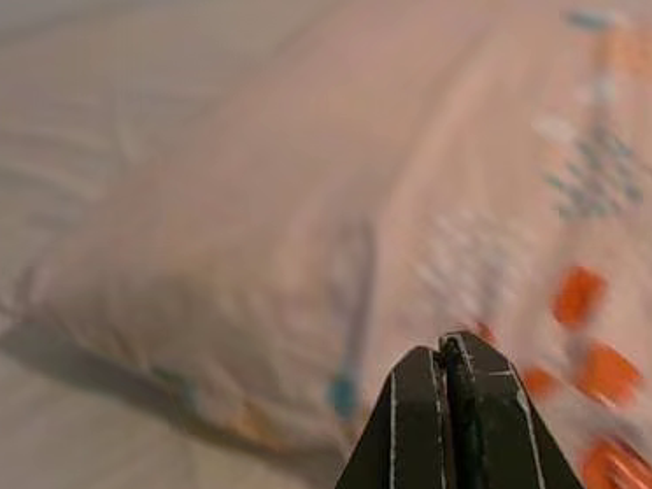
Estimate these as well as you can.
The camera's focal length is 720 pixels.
What depth would a depth sensor at the camera report for the surface at (113, 239)?
(1) 427 mm
(2) 722 mm
Answer: 1
What depth would a depth sensor at the camera report for the surface at (400, 423)?
(1) 179 mm
(2) 393 mm
(3) 81 mm
Answer: 3
What depth would a depth sensor at the camera report for the surface at (523, 249)?
(1) 327 mm
(2) 537 mm
(3) 882 mm
Answer: 1
What depth would a depth sensor at the camera report for the surface at (367, 134)?
(1) 182 mm
(2) 383 mm
Answer: 2
What depth would a depth sensor at the camera report for the surface at (482, 298)?
(1) 324 mm
(2) 178 mm
(3) 589 mm
(4) 1073 mm
Answer: 1
What depth would a depth sensor at the camera report for the surface at (558, 113)?
(1) 364 mm
(2) 570 mm
(3) 232 mm
(4) 894 mm
Answer: 1
Say the depth of the surface at (475, 246).
(1) 2104 mm
(2) 332 mm
(3) 615 mm
(4) 1137 mm
Answer: 2
distance from the surface at (400, 423) to the surface at (113, 239)?
(1) 568 mm
(2) 370 mm
Answer: 2
